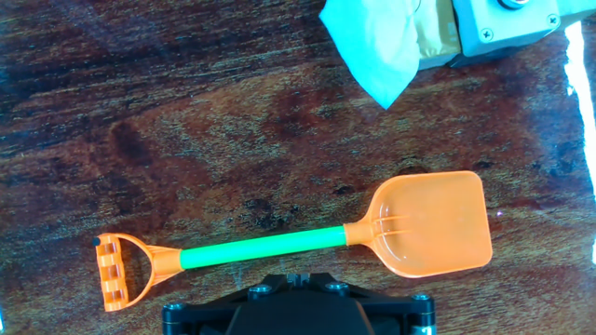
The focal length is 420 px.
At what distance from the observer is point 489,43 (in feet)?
1.211

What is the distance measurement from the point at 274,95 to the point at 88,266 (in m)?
0.266

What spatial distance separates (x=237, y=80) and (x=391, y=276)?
0.869 feet

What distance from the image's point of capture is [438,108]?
0.450 m

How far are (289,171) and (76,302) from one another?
262mm

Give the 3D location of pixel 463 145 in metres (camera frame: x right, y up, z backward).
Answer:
(0.172, 0.030, -0.449)

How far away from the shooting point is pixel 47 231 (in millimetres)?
445

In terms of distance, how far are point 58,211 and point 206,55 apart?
0.746 feet

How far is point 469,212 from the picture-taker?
0.416 meters

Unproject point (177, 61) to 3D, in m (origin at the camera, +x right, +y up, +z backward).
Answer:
(-0.132, 0.119, -0.449)

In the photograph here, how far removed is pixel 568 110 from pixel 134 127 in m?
0.462

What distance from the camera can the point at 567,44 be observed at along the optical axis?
0.451 m

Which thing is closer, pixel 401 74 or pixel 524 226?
pixel 401 74

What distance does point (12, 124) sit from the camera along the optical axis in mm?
447

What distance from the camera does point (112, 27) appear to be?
449 millimetres

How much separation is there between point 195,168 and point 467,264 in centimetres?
29.3

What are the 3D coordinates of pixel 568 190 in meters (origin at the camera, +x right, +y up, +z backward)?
(0.282, -0.018, -0.447)

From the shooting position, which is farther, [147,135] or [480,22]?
[147,135]

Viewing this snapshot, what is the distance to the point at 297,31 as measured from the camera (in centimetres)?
45.2

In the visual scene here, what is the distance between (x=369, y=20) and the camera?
39.2cm

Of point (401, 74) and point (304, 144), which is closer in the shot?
point (401, 74)
